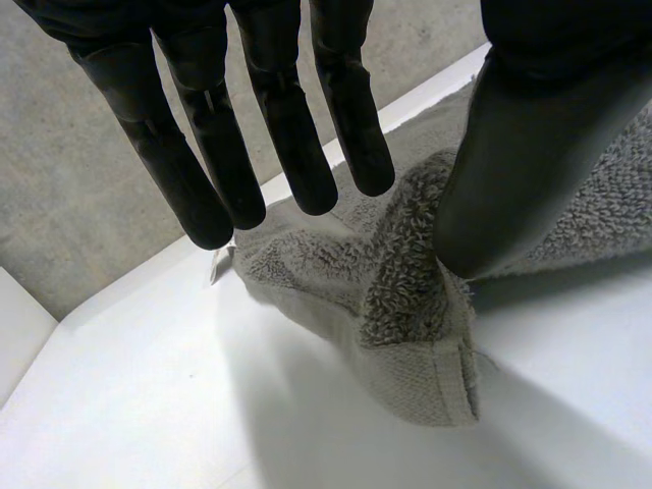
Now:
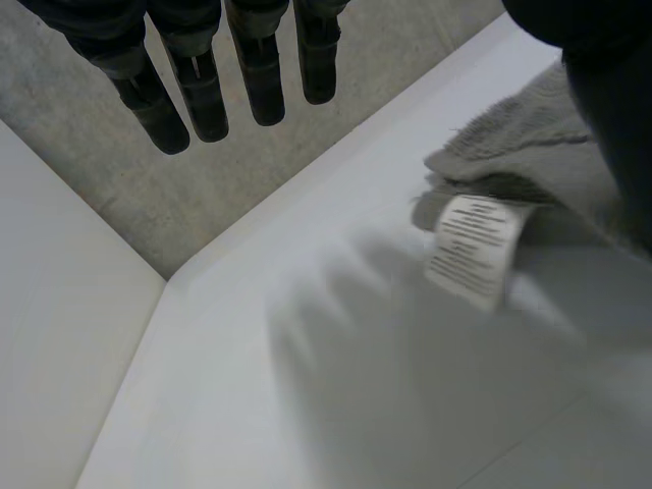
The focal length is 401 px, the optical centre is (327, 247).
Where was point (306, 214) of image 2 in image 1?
[192, 270]
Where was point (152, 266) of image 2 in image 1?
[45, 306]
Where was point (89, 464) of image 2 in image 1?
out of view
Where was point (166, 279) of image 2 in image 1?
[58, 320]
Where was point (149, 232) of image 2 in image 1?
[44, 273]
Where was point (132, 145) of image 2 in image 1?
[35, 188]
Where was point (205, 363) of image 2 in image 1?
[72, 409]
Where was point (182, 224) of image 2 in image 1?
[82, 266]
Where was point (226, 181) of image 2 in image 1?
[130, 228]
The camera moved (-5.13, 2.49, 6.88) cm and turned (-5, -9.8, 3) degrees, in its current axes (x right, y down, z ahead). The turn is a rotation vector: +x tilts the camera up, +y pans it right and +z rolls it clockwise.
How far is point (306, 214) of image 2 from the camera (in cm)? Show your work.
In image 1: (192, 270)
Lens distortion: small
Corrected for the turn = (192, 270) rotated by (5, 9.8, -3) degrees = (265, 240)
Disparity in x = 265 - 306 = -41 px
Pixels from centre = 265 - 327 = -62 px
Depth = (focal length * move right - pixels from centre * move ahead) / disparity = (401 * (-5.13) - (-62) * 6.88) / (-41) = (-2057.13 - (-426.56)) / (-41) = -1630.57 / (-41) = 39.8 cm
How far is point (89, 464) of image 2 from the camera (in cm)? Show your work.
In image 1: out of view, so can't triangulate
Depth ~ 28.7 cm
